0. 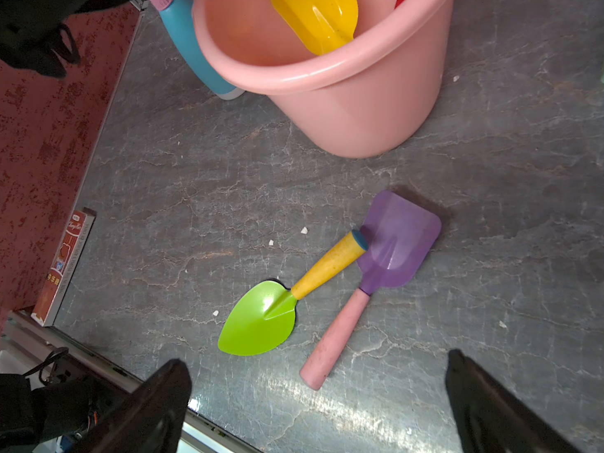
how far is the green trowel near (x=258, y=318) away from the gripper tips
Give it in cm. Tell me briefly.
That's about 26.1 centimetres.
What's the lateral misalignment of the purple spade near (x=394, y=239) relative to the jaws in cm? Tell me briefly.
Probably 8.2 centimetres to the right.
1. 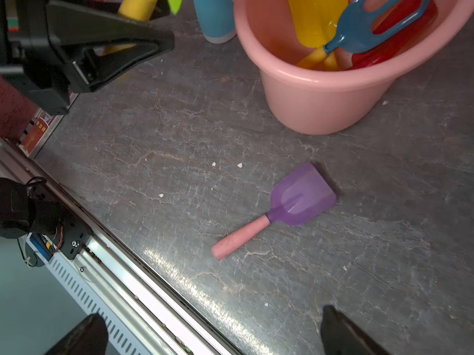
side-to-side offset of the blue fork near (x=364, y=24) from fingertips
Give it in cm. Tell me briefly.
Something like 18.9 centimetres to the right.
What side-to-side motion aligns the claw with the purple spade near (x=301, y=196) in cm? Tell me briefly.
I'd say 13.8 centimetres to the right.
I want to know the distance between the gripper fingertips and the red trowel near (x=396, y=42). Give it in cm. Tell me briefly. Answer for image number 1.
Around 34.6 centimetres to the red trowel near (x=396, y=42).
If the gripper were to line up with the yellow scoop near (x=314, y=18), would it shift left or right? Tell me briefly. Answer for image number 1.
I'd say right.
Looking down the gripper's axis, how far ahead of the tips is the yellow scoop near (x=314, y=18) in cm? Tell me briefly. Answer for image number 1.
33.4 centimetres or so.
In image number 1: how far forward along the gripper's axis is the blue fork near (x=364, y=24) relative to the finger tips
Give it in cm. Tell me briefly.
That'd be 28.5 centimetres.
